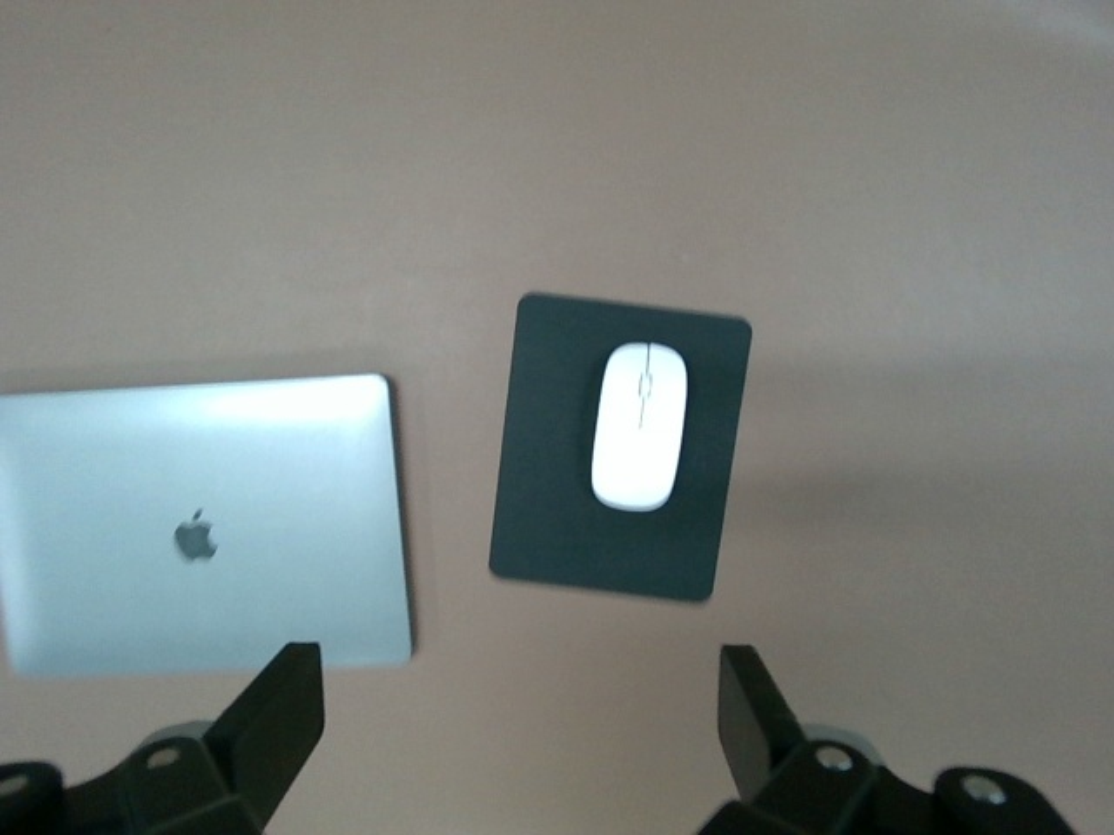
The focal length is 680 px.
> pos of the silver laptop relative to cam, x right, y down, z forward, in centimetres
(-26.9, 7.4, 48.7)
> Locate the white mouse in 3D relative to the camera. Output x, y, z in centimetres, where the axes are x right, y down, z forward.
(5.5, -2.2, 45.5)
